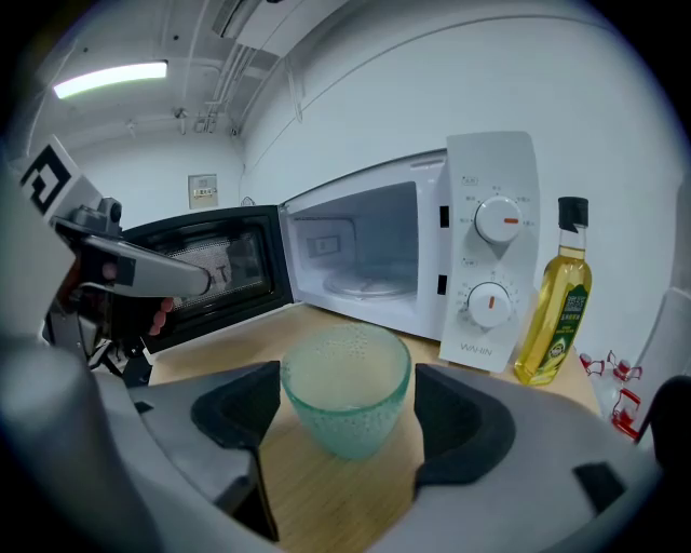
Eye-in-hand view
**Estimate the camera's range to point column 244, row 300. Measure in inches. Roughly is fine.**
13 in

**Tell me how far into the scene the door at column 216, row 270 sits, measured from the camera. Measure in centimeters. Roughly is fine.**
28 cm

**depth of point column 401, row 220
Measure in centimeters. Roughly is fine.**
44 cm

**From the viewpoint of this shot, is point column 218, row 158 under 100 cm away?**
Nope

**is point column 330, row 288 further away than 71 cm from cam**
Nope

